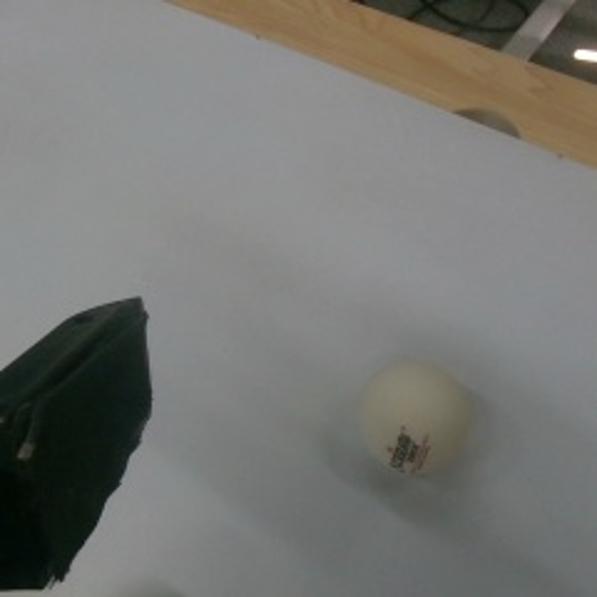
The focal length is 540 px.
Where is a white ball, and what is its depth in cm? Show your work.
Position in the image: (416, 416)
Edge pixels: (359, 417), (471, 417)
Apparent span = 471 - 359 = 112 px
Physical span ≈ 3.8 cm
Depth = focal length * physical span / apparent span = 540 * 3.8 / 112 = 18.3 cm
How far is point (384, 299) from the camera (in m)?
0.24
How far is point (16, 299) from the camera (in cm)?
24.4
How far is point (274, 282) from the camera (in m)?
0.25
